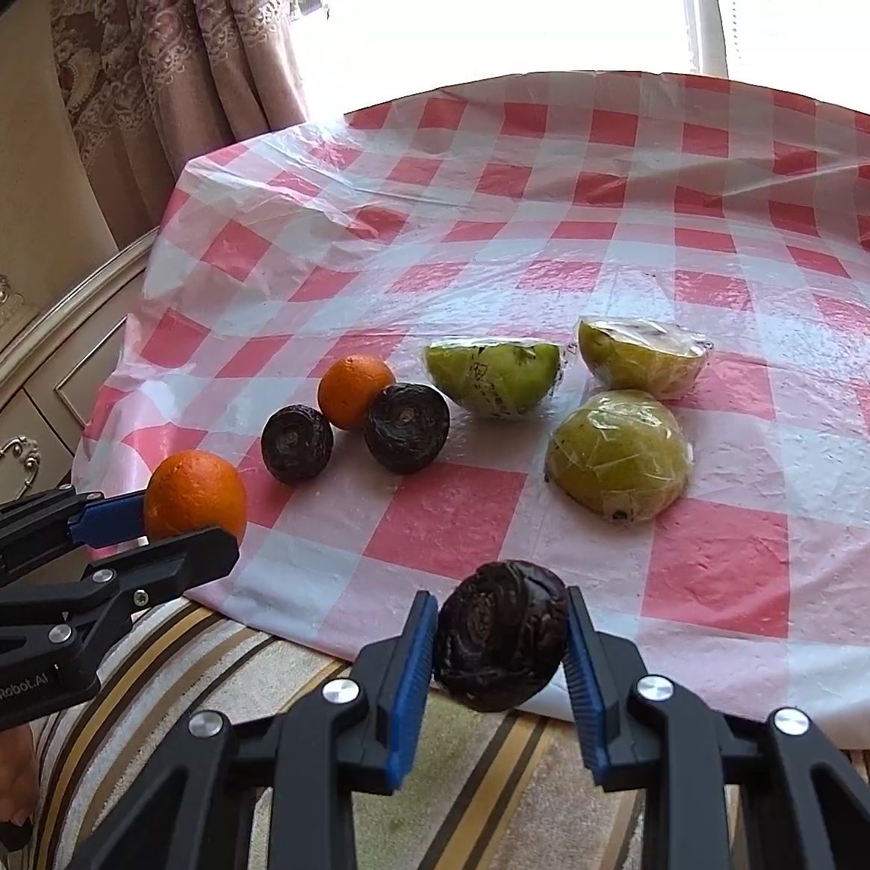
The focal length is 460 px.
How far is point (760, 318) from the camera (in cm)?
25.3
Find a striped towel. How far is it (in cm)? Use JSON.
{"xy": [503, 861], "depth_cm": 9.1}
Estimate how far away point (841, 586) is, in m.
0.140
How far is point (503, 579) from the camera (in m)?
0.108
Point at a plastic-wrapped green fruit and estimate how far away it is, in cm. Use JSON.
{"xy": [620, 453], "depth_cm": 16.8}
